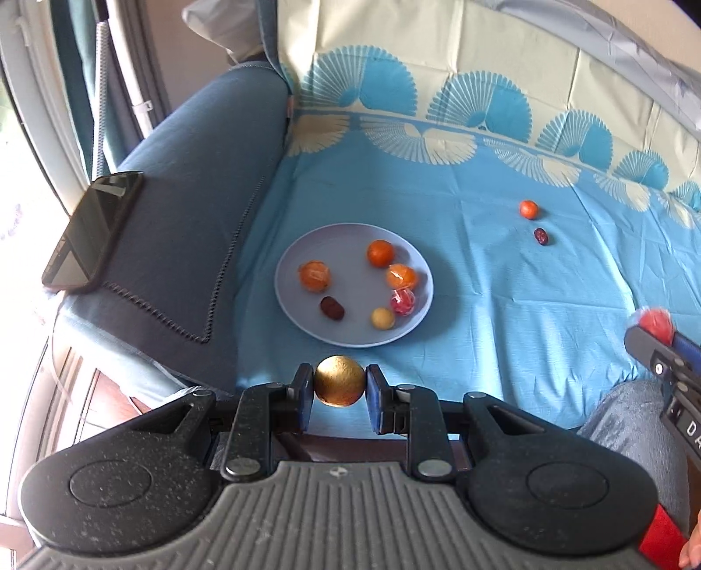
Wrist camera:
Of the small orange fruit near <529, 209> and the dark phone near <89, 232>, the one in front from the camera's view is the dark phone.
